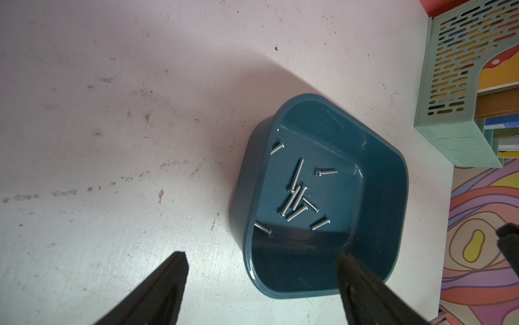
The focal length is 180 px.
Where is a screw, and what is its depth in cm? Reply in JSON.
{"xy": [303, 208], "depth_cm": 23.5}
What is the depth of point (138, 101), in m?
0.149
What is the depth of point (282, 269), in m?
0.185
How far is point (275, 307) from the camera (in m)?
0.227
